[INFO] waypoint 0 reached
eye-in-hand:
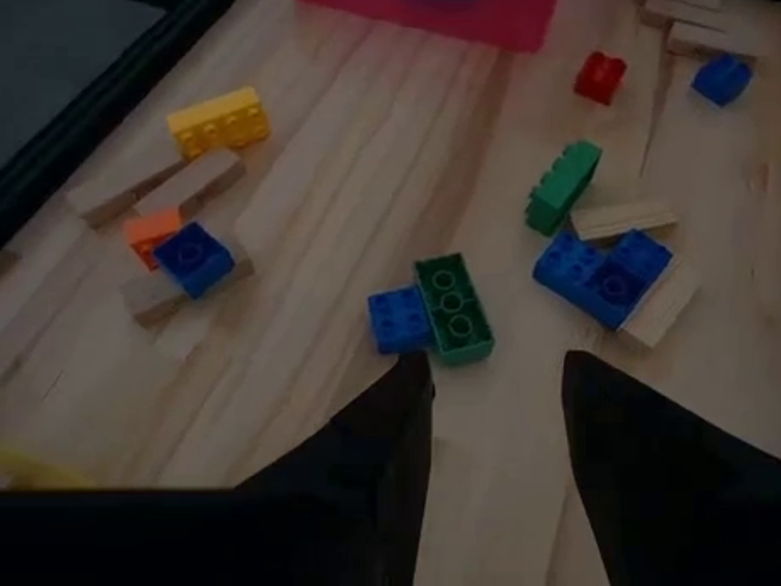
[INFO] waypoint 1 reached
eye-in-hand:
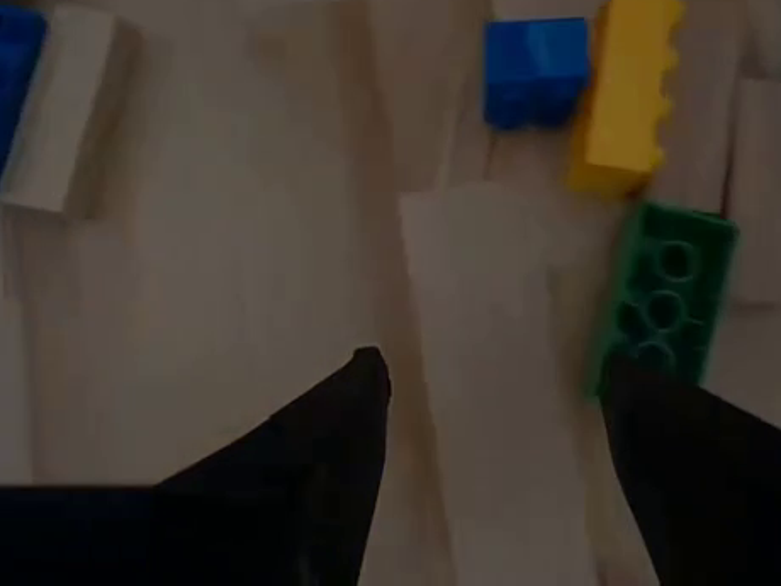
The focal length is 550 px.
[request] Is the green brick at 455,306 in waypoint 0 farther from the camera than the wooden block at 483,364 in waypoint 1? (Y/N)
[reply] Y
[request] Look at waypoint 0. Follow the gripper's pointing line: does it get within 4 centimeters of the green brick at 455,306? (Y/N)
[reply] N
